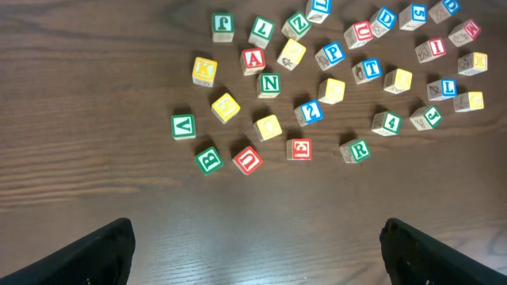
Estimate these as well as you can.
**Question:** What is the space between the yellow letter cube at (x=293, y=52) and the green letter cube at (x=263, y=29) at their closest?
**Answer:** 23 mm

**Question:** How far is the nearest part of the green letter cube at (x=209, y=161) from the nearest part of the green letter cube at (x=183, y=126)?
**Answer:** 22 mm

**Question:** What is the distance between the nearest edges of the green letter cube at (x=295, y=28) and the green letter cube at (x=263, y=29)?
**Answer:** 20 mm

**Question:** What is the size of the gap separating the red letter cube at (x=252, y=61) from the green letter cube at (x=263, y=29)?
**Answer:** 15 mm

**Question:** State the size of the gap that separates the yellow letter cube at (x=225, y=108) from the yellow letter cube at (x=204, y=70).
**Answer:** 23 mm

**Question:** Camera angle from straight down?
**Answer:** 12°

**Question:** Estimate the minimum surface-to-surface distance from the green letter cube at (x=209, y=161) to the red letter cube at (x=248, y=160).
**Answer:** 17 mm

